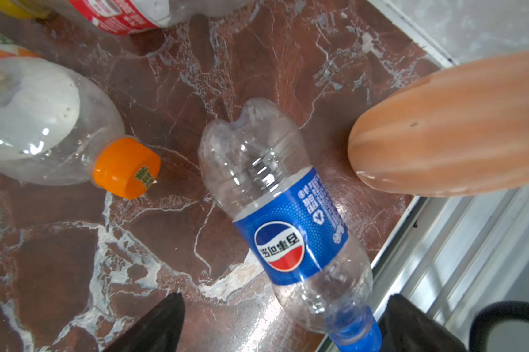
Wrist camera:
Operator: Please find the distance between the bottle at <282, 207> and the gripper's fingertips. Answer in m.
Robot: 0.041
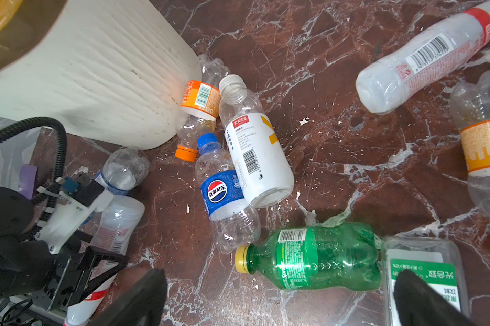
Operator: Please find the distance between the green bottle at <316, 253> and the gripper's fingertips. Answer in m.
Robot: 0.155
